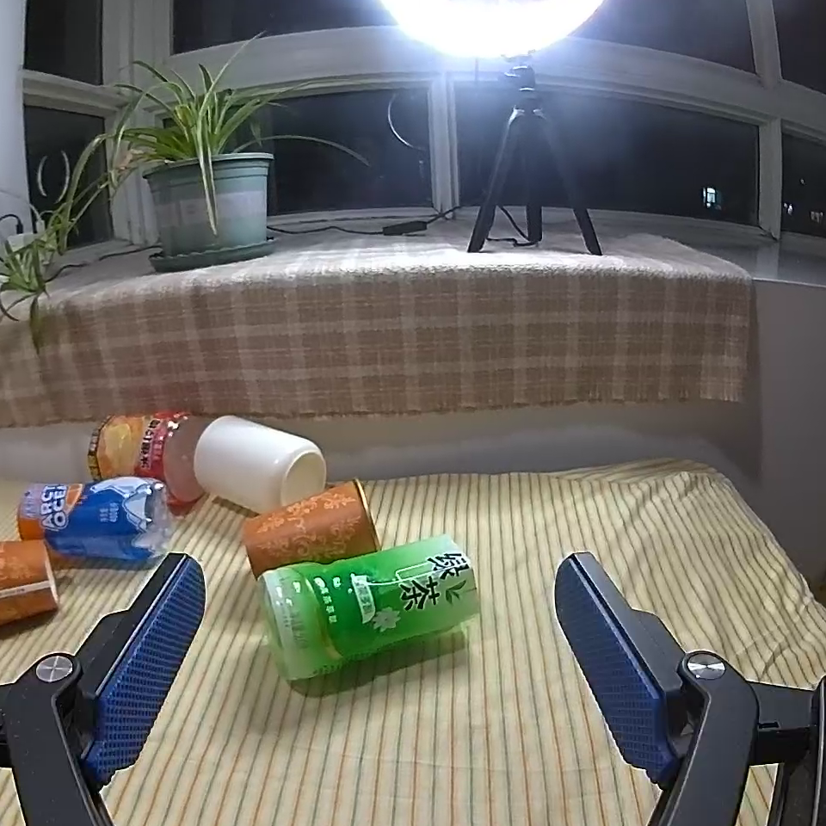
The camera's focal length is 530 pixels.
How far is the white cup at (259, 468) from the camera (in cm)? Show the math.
Physical size: about 6.7 cm
Edge pixels: (247, 508), (272, 428)
Apparent size = sqrt((272 - 247)^2 + (508 - 428)^2) = 84 px
Depth = focal length * physical size / apparent size = 530 * 6.7 / 84 = 42.3 cm
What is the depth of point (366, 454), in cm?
48.9
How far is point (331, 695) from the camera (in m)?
0.267
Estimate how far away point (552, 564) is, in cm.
35.3
